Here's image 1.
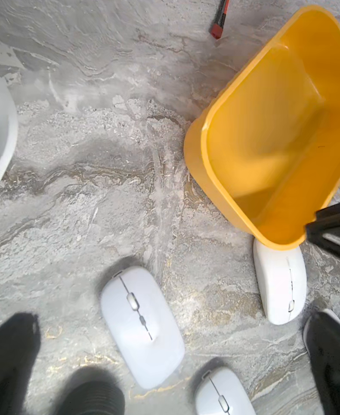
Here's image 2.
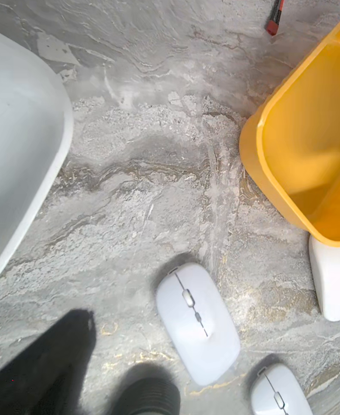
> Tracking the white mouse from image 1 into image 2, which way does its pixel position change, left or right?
right
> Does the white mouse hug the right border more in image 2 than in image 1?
yes
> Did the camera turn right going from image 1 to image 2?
no
